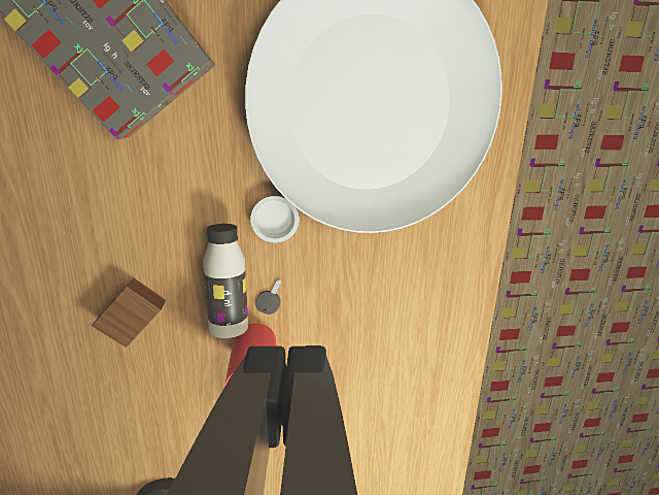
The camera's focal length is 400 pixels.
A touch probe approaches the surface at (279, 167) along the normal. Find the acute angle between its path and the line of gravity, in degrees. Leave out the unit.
38
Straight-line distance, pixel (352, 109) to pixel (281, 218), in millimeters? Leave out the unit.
134
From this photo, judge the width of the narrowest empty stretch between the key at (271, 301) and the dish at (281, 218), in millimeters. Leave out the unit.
49
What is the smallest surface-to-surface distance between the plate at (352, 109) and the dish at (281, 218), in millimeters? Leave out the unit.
13
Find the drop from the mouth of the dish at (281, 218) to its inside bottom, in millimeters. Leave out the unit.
11
